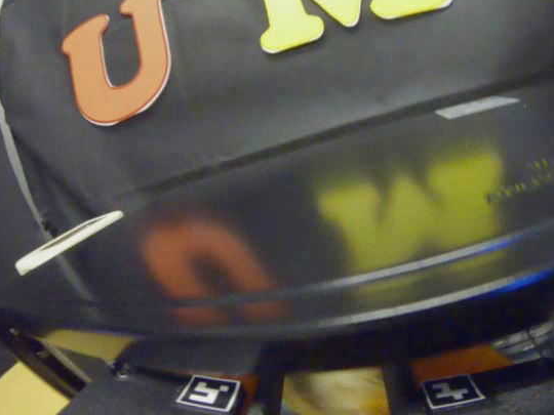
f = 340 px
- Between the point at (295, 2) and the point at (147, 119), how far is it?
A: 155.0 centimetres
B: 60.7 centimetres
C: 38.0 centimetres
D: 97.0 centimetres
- C
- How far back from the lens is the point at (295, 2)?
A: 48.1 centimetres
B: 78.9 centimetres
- A
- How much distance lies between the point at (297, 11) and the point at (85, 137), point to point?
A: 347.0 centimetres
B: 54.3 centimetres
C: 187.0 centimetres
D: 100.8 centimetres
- B
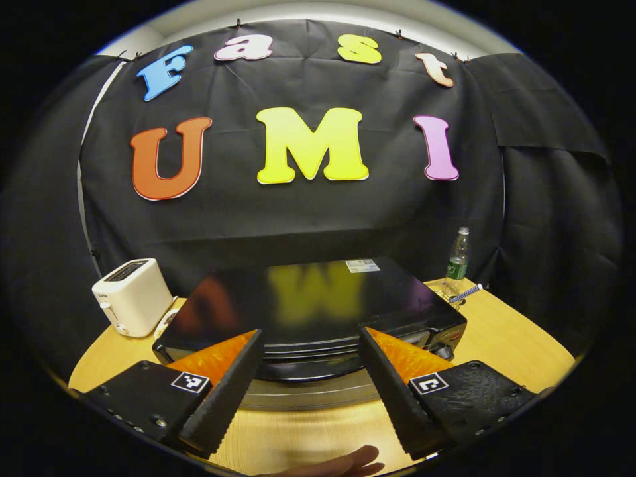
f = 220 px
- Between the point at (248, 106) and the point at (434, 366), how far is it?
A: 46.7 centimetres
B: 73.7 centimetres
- B
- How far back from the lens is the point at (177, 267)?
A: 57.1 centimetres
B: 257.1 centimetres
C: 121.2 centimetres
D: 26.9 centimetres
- A
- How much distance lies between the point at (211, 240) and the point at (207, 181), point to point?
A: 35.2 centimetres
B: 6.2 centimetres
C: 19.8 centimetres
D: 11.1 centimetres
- C
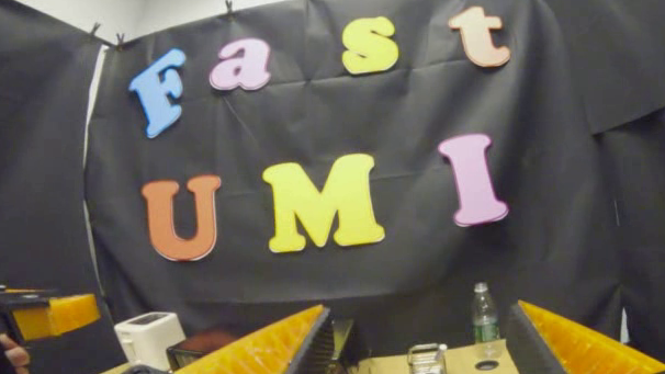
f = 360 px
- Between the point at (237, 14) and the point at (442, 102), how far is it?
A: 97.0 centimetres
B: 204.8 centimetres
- A
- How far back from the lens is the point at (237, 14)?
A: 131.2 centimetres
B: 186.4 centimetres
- A
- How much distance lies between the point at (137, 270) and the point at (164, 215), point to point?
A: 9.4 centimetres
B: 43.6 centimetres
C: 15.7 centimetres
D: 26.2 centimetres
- D
